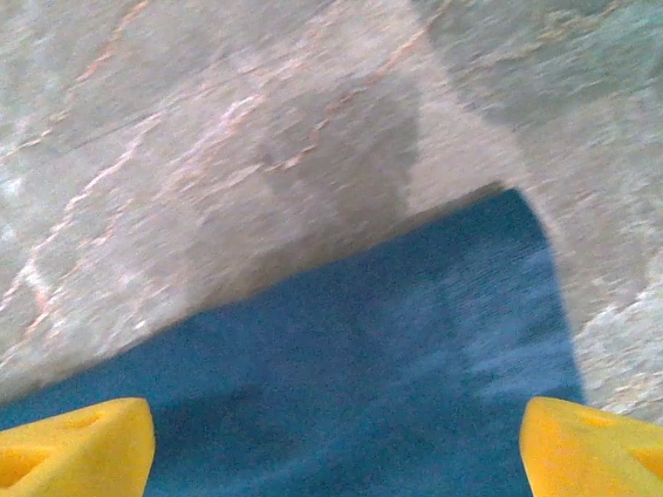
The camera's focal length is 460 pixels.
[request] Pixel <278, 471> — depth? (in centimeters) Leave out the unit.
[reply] 13.0
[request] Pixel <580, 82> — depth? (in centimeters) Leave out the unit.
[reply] 10.1
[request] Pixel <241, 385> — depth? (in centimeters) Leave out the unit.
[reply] 12.5
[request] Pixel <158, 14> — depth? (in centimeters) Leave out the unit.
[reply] 10.3
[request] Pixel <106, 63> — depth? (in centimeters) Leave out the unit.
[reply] 10.6
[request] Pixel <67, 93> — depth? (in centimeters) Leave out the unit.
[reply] 10.8
